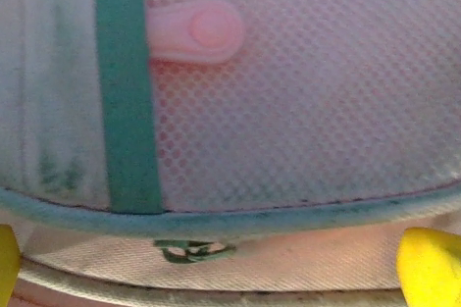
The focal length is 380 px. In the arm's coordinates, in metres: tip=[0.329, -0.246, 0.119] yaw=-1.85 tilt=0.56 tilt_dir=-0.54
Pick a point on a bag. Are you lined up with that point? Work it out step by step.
Bag: pixel (223, 153)
Going straight down, the gripper lands at: (204, 248)
Gap right in the image: about 0.003 m
Gap up in the image: about 0.023 m
Image right, in the arm's axes = (cos(yaw), sin(yaw)) = (cos(-1.85), sin(-1.85)) = (-0.276, -0.961)
Image up, in the arm's axes = (-sin(yaw), cos(yaw)) = (0.961, -0.276)
Move = gap right * image right + gap up * image up = 0.003 * (-0.276, -0.961) + 0.023 * (0.961, -0.276) = (0.021, -0.009) m
New position = tip + move = (0.329, -0.246) + (0.021, -0.009) = (0.350, -0.255) m
Length of the move = sqrt(0.021^2 + (-0.009)^2) = 0.023 m
Lined up (within 0.02 m)? 0.023 >= 0.02, so no
